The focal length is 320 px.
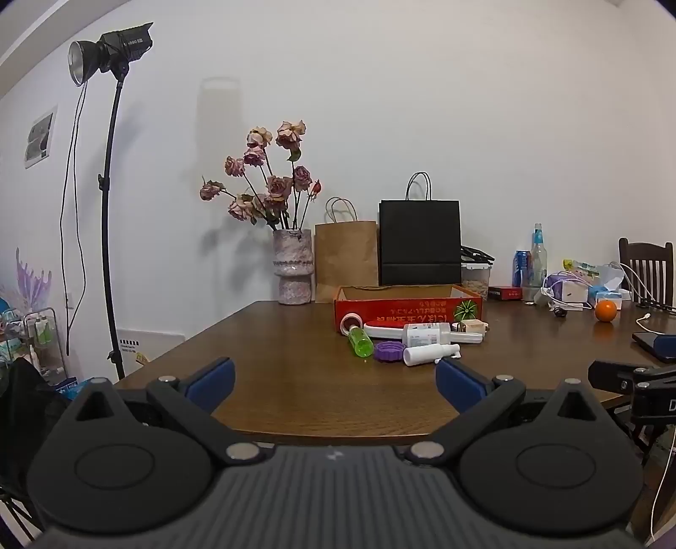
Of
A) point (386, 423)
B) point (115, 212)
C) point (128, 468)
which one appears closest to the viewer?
point (128, 468)

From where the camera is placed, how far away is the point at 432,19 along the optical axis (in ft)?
3.070

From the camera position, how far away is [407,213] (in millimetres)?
948

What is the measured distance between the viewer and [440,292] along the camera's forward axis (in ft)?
2.862

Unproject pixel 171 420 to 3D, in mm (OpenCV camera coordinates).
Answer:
(-44, 37, 69)

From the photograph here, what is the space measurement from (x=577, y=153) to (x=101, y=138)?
2.182 m

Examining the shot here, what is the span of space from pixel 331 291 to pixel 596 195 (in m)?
1.174

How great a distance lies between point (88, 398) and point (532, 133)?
1368mm

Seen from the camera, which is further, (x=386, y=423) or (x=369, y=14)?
(x=369, y=14)

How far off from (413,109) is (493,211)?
0.470m

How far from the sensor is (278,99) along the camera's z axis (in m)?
1.042

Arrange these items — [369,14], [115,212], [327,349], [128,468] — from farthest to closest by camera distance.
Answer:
[115,212] > [369,14] > [327,349] > [128,468]

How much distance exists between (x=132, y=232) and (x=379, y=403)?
4.215 ft

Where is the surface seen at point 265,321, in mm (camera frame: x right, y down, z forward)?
(-180, 102, 787)

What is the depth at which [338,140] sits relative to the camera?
3.420 feet

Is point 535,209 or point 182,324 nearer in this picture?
point 535,209

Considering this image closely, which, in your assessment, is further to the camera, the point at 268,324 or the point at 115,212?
the point at 115,212

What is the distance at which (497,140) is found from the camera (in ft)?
3.223

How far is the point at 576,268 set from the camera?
93.4 centimetres

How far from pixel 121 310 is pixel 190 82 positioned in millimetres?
1065

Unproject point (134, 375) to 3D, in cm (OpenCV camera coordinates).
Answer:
(-32.7, 15.1, 41.7)

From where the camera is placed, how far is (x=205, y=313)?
1.165 metres

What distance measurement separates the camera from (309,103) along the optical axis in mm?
1034
